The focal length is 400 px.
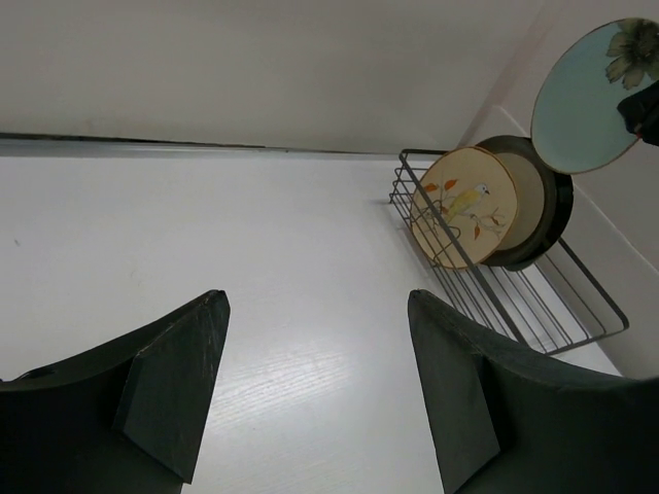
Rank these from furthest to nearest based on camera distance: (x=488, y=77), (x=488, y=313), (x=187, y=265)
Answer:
(x=488, y=77) → (x=488, y=313) → (x=187, y=265)

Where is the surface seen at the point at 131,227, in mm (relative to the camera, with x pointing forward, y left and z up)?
(537, 270, 34)

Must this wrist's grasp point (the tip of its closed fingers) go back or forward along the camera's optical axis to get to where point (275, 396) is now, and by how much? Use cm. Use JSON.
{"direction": "forward", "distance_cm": 31.4}

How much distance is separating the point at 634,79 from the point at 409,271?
1.269 feet

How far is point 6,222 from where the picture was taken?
478 millimetres

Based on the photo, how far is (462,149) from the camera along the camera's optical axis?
649 millimetres

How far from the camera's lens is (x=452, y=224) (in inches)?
26.14

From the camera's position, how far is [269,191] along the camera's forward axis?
677mm

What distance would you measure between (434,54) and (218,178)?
1.523 ft

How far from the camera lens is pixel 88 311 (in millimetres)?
446

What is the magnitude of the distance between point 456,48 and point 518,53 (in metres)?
0.170

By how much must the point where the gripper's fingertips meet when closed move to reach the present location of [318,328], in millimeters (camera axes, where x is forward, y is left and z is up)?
(392, 13, -86)

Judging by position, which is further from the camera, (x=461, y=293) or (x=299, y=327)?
(x=461, y=293)

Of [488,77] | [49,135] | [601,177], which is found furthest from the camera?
[488,77]

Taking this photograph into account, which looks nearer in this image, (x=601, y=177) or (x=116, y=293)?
(x=116, y=293)

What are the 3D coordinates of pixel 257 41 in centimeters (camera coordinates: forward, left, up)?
(60.2, 11.2, 31.8)

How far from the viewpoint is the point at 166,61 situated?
22.46 inches

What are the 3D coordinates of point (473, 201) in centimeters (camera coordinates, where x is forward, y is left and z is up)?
(64.3, -22.5, 8.3)

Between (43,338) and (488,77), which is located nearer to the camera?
(43,338)

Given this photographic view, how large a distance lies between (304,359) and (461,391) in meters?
0.433

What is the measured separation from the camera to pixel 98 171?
576 mm

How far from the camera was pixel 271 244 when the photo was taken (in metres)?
0.607

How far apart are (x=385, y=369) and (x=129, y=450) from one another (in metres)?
0.489

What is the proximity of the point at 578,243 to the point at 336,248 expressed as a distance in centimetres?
50.9

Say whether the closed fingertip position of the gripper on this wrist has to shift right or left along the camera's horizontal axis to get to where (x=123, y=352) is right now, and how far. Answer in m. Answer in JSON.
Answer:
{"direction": "left", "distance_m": 0.040}

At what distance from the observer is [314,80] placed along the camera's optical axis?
695mm

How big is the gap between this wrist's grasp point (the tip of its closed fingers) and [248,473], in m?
0.337
